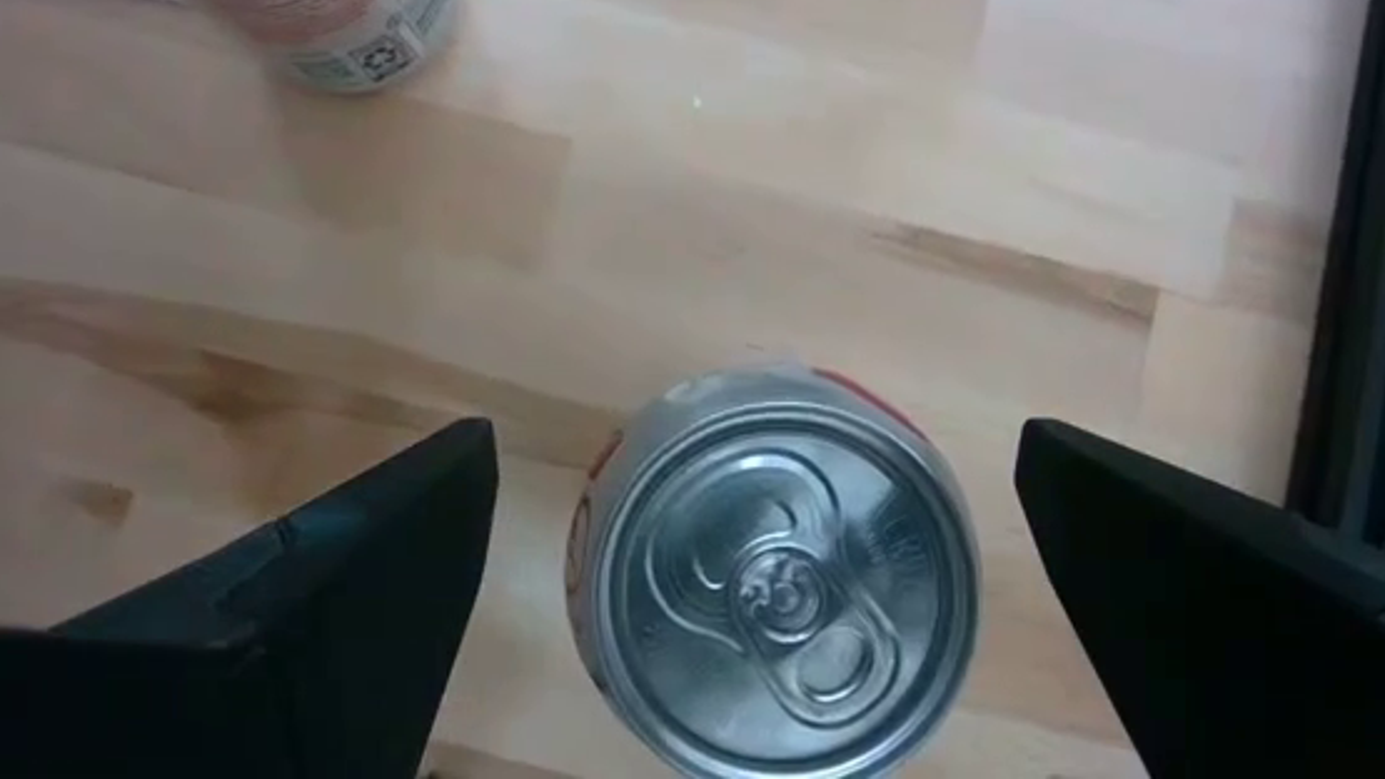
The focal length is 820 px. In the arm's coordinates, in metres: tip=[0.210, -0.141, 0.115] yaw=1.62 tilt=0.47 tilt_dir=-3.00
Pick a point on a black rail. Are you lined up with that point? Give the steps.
Black rail: pixel (1381, 205)
Where the gripper would land: (779, 458)
Gap right in the picture ≈ 0.178 m
Gap up in the picture ≈ 0.065 m
Picture right, in the arm's axes = (cos(yaw), sin(yaw)) = (cos(1.62), sin(1.62)) = (-0.049, 0.999)
Picture up, in the arm's axes = (-sin(yaw), cos(yaw)) = (-0.999, -0.049)
Move = gap right * picture right + gap up * picture up = 0.178 * (-0.049, 0.999) + 0.065 * (-0.999, -0.049) = (-0.074, 0.175) m
Target = tip + move = (0.210, -0.141) + (-0.074, 0.175) = (0.136, 0.034) m
Distance to move = sqrt((-0.074)^2 + 0.175^2) = 0.190 m
Lined up (within 0.02 m)? 0.190 >= 0.02, so no
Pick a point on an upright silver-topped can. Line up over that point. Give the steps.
Upright silver-topped can: pixel (767, 580)
Where the gripper would land: (779, 458)
Gap right in the picture ≈ -0.002 m
Gap up in the picture ≈ -0.017 m
Picture right, in the arm's axes = (cos(yaw), sin(yaw)) = (cos(1.62), sin(1.62)) = (-0.049, 0.999)
Picture up, in the arm's axes = (-sin(yaw), cos(yaw)) = (-0.999, -0.049)
Move = gap right * picture right + gap up * picture up = -0.002 * (-0.049, 0.999) + (-0.017) * (-0.999, -0.049) = (0.017, -0.001) m
Target = tip + move = (0.210, -0.141) + (0.017, -0.001) = (0.227, -0.142) m
Distance to move = sqrt(0.017^2 + (-0.001)^2) = 0.017 m
Lined up before the move (within 0.02 m)? 0.017 < 0.02, so yes
